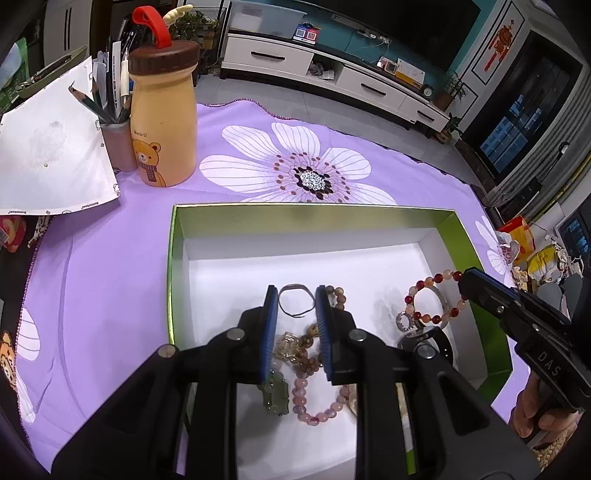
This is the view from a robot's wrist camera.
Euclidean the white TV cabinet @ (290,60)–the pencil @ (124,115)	151.3 cm
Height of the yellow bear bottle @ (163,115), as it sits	13.0 cm
